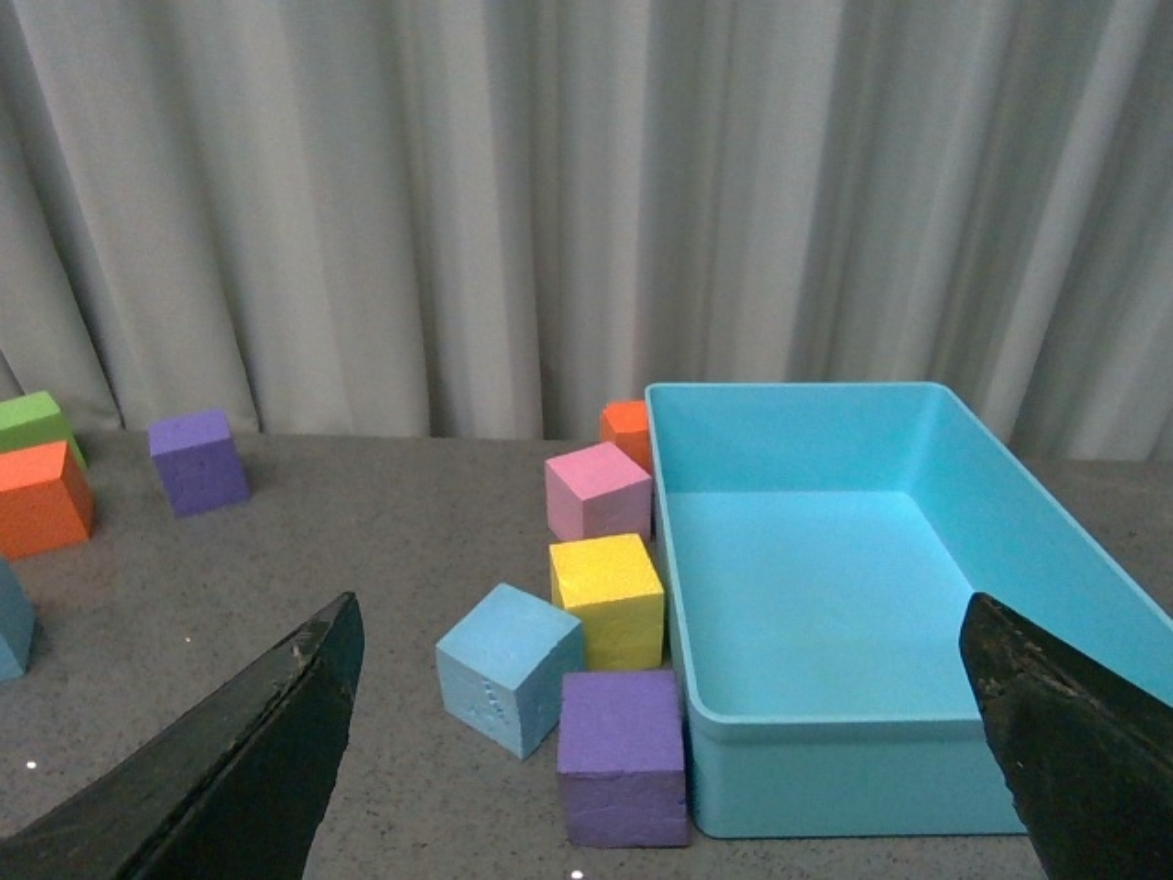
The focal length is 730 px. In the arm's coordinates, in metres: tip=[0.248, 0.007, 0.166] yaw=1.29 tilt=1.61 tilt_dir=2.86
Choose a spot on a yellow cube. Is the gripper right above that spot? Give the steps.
Yellow cube: pixel (605, 582)
Where the gripper would land: below the picture
Gap right in the picture: about -0.004 m
Gap up in the picture: about 0.274 m
Picture right, in the arm's axes = (cos(yaw), sin(yaw)) = (cos(1.29), sin(1.29)) = (0.277, 0.961)
Picture up, in the arm's axes = (-sin(yaw), cos(yaw)) = (-0.961, 0.277)
Move = gap right * picture right + gap up * picture up = -0.004 * (0.277, 0.961) + 0.274 * (-0.961, 0.277) = (-0.264, 0.072) m
New position = tip + move = (0.248, 0.007) + (-0.264, 0.072) = (-0.016, 0.079) m
Distance to move = sqrt((-0.264)^2 + 0.072^2) = 0.274 m
Lined up (within 0.02 m)? 0.274 >= 0.02, so no
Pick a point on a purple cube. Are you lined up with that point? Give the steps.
Purple cube: pixel (620, 741)
Where the gripper would land: below the picture
Gap right in the picture: about 0.000 m
Gap up in the picture: about 0.161 m
Picture right, in the arm's axes = (cos(yaw), sin(yaw)) = (cos(1.29), sin(1.29)) = (0.277, 0.961)
Picture up, in the arm's axes = (-sin(yaw), cos(yaw)) = (-0.961, 0.277)
Move = gap right * picture right + gap up * picture up = 0.000 * (0.277, 0.961) + 0.161 * (-0.961, 0.277) = (-0.155, 0.045) m
New position = tip + move = (0.248, 0.007) + (-0.155, 0.045) = (0.093, 0.052) m
Distance to move = sqrt((-0.155)^2 + 0.045^2) = 0.161 m
Lined up (within 0.02 m)? 0.161 >= 0.02, so no
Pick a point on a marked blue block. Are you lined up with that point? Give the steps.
Marked blue block: pixel (503, 660)
Where the gripper would land: below the picture
Gap right in the picture: about -0.061 m
Gap up in the picture: about 0.216 m
Picture right, in the arm's axes = (cos(yaw), sin(yaw)) = (cos(1.29), sin(1.29)) = (0.277, 0.961)
Picture up, in the arm's axes = (-sin(yaw), cos(yaw)) = (-0.961, 0.277)
Move = gap right * picture right + gap up * picture up = -0.061 * (0.277, 0.961) + 0.216 * (-0.961, 0.277) = (-0.224, 0.001) m
New position = tip + move = (0.248, 0.007) + (-0.224, 0.001) = (0.024, 0.008) m
Distance to move = sqrt((-0.224)^2 + 0.001^2) = 0.224 m
Lined up (within 0.02 m)? 0.224 >= 0.02, so no
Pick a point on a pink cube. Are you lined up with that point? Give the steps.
Pink cube: pixel (596, 490)
Where the gripper would land: below the picture
Gap right in the picture: about -0.009 m
Gap up in the picture: about 0.371 m
Picture right, in the arm's axes = (cos(yaw), sin(yaw)) = (cos(1.29), sin(1.29)) = (0.277, 0.961)
Picture up, in the arm's axes = (-sin(yaw), cos(yaw)) = (-0.961, 0.277)
Move = gap right * picture right + gap up * picture up = -0.009 * (0.277, 0.961) + 0.371 * (-0.961, 0.277) = (-0.359, 0.094) m
New position = tip + move = (0.248, 0.007) + (-0.359, 0.094) = (-0.111, 0.101) m
Distance to move = sqrt((-0.359)^2 + 0.094^2) = 0.371 m
Lined up (within 0.02 m)? 0.371 >= 0.02, so no
